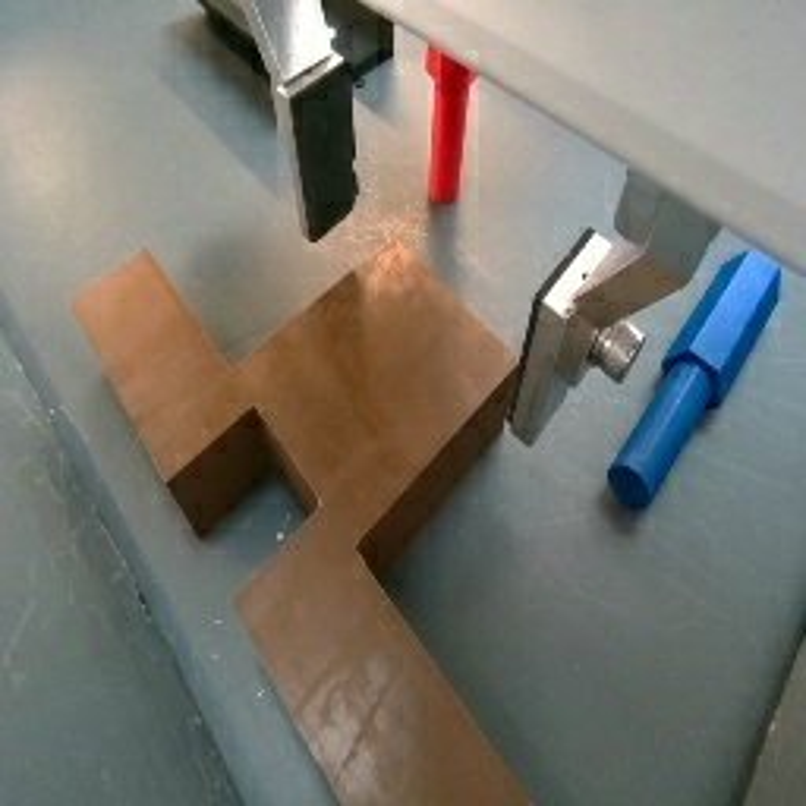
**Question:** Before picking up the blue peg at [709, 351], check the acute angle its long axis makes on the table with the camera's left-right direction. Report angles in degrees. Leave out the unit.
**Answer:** 46

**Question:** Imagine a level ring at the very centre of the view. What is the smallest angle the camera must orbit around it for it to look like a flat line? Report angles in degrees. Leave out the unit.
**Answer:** 55

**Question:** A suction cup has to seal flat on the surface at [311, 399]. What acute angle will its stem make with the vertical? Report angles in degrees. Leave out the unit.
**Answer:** 0

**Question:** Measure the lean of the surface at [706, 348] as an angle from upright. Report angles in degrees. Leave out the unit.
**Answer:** 88

